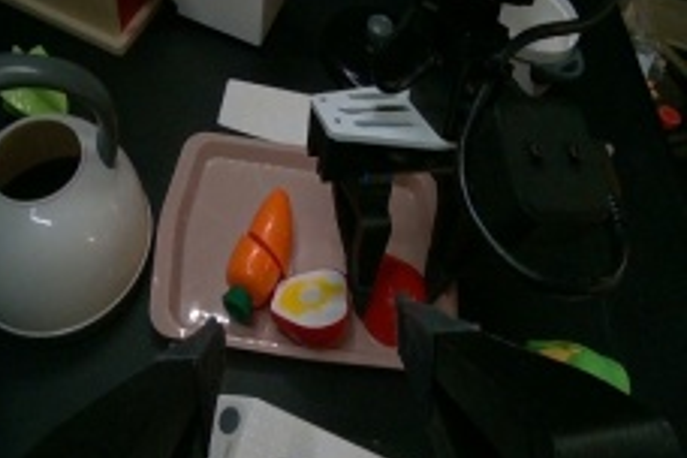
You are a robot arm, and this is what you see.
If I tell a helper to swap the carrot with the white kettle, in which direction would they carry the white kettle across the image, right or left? right
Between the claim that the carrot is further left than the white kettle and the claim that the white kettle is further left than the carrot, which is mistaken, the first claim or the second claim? the first claim
